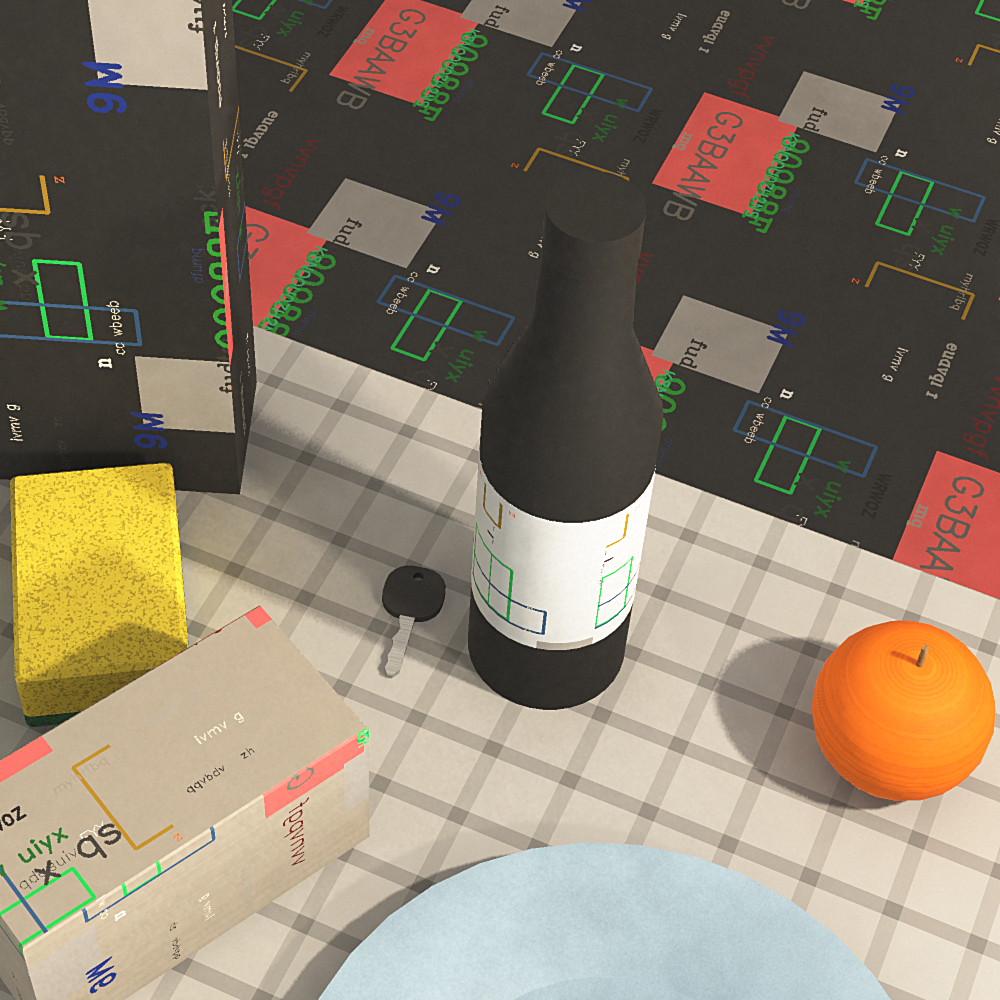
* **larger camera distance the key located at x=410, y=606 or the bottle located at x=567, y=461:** the key
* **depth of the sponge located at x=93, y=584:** 786 mm
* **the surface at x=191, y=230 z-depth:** 739 mm
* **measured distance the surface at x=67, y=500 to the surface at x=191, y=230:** 129 mm
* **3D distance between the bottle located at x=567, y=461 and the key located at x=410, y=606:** 155 mm
